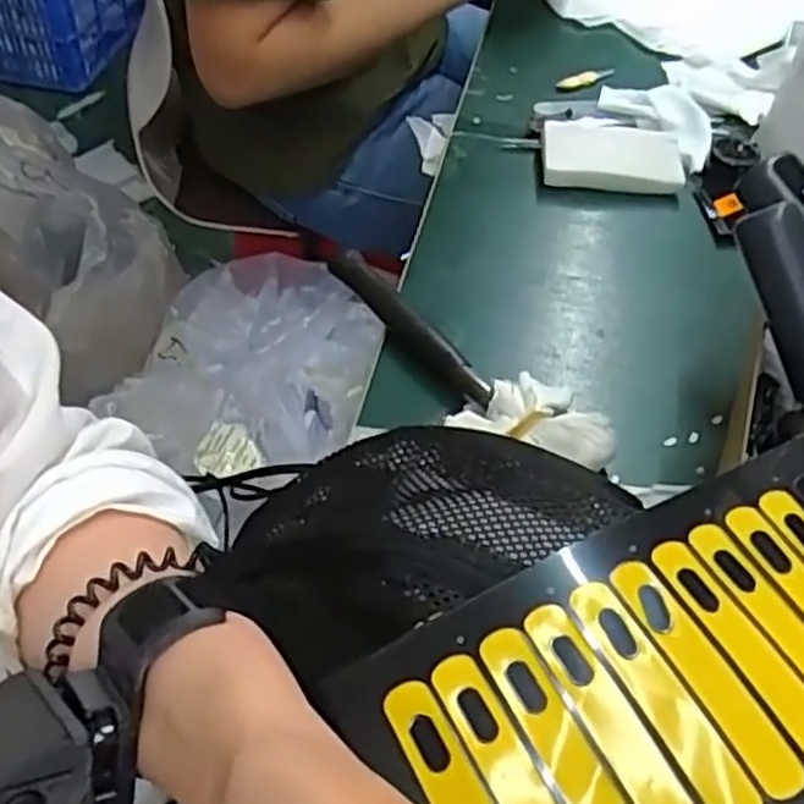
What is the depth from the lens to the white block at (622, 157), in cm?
62.4
